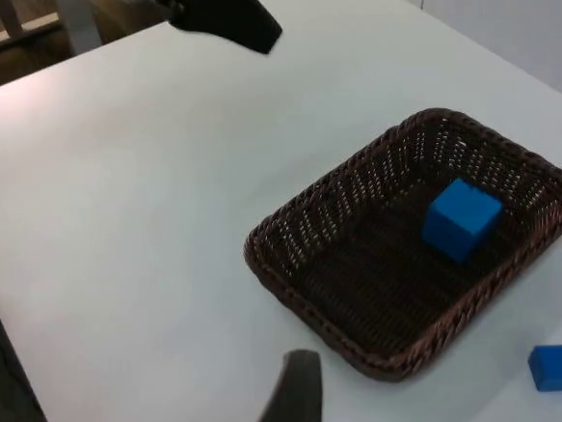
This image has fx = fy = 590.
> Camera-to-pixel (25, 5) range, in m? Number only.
2.412
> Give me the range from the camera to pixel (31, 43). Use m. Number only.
2.276
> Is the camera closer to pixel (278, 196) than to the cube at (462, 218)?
no
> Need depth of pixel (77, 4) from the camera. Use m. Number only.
1.230
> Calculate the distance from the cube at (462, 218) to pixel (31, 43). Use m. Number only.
2.154
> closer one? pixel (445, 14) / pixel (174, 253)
pixel (174, 253)
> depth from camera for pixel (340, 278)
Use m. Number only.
0.573
